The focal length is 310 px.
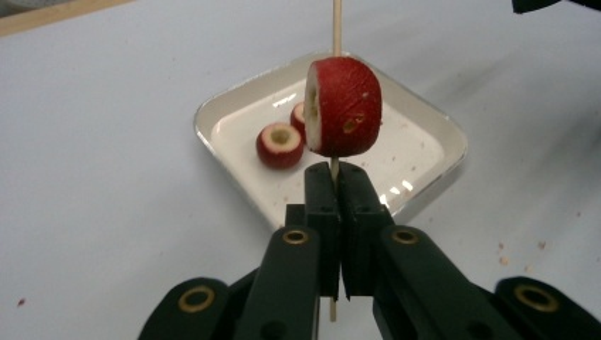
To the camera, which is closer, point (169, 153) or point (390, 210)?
point (390, 210)

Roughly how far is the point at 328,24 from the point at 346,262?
31.2cm

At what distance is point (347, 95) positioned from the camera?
0.071 m

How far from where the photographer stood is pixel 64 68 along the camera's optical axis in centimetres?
27.5

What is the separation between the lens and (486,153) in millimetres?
224

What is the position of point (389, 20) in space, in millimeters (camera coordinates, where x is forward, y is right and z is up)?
(340, 98, 166)

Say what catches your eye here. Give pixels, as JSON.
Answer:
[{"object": "thin wooden skewer", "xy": [336, 23]}]

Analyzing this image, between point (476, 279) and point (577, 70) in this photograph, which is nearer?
point (476, 279)

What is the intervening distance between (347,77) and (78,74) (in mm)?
293

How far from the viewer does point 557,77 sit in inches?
11.14

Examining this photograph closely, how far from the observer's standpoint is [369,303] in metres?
0.160

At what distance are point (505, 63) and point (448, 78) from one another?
6.9cm

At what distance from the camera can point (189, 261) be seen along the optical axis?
171mm

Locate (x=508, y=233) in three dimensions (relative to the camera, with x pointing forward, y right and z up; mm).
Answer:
(186, 126, -38)

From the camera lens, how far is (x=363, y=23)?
0.334 metres

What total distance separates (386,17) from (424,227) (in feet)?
0.854

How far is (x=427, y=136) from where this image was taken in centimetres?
23.0

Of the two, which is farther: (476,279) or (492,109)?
(492,109)
